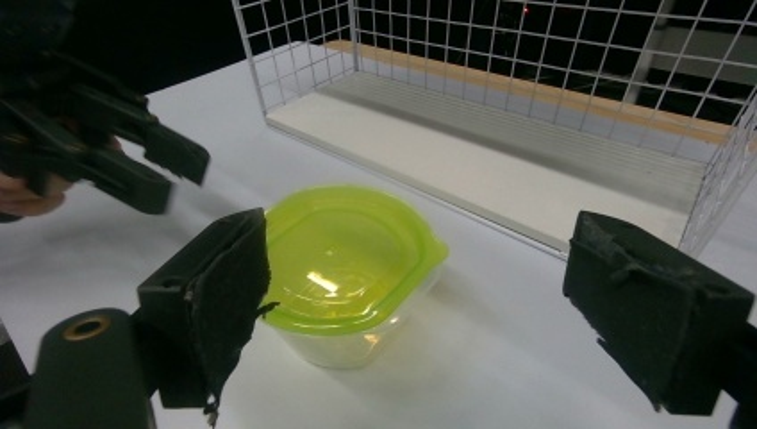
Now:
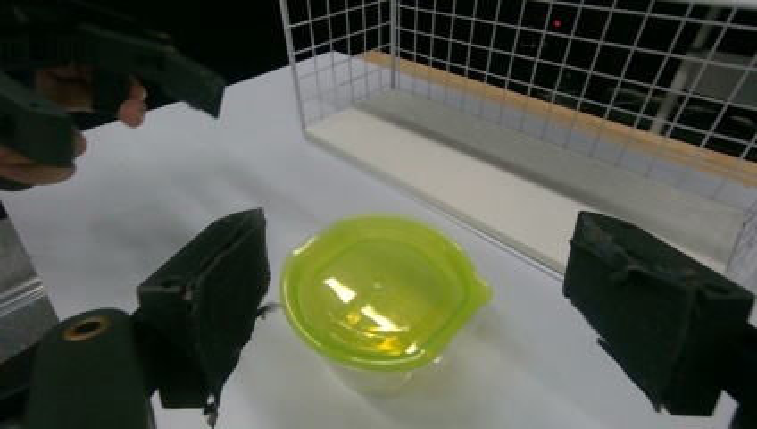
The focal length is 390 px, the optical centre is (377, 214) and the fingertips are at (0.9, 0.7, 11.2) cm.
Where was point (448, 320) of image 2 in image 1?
[402, 280]
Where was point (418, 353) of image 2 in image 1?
[370, 314]
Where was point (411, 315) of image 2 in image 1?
[365, 279]
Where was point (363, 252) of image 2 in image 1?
[317, 223]
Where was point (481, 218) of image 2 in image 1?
[444, 189]
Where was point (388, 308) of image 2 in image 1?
[342, 274]
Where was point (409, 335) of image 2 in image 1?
[363, 298]
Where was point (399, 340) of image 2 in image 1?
[351, 304]
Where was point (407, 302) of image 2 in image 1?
[362, 268]
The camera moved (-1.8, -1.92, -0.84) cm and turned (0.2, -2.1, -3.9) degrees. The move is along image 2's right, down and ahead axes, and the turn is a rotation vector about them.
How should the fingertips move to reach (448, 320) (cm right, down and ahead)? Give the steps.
Same point in image 1: (402, 280)
Lens distortion: small
Corrected for the turn = (402, 280) rotated by (-0.2, 2.1, 3.9) degrees = (412, 284)
Disparity in x = 412 - 448 = -36 px
Pixels from centre = 412 - 377 = 35 px
Depth = (focal length × move right - pixels from centre × move ahead) / disparity = (390 × (-1.8) - 35 × (-0.84)) / (-36) = (-702 - (-29.4)) / (-36) = -672.6 / (-36) = 18.7 cm
Right of the camera = (x - centre x) × depth / focal length = (448 - 377) × 18.7 / 390 = 3.4 cm
Down from the camera = (y - centre y) × depth / focal length = (320 - 214) × 18.7 / 390 = 5.1 cm
From the fingertips = (right, down, depth) - fingertips = (3.4, 5.1, 18.7) - (0.9, 0.7, 11.2) = (2.5, 4.4, 7.5) cm
Would closing now pinch that exact spot? no
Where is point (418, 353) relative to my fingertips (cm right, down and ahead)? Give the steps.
Same point in image 1: (370, 314)
Lens distortion: small
Corrected for the turn = (370, 314) rotated by (-0.2, 2.1, 3.9) degrees = (377, 315)
Disparity in x = 377 - 418 = -41 px
Pixels from centre = 377 - 377 = 0 px
Depth = (focal length × move right - pixels from centre × move ahead) / disparity = (390 × (-1.8) - 0 × (-0.84)) / (-41) = (-702 - 0) / (-41) = -702 / (-41) = 17.1 cm
Right of the camera = (x - centre x) × depth / focal length = (418 - 377) × 17.1 / 390 = 1.8 cm
Down from the camera = (y - centre y) × depth / focal length = (353 - 214) × 17.1 / 390 = 6.1 cm
From the fingertips = (right, down, depth) - fingertips = (1.8, 6.1, 17.1) - (0.9, 0.7, 11.2) = (0.9, 5.4, 5.9) cm
Would closing now pinch that exact spot? no
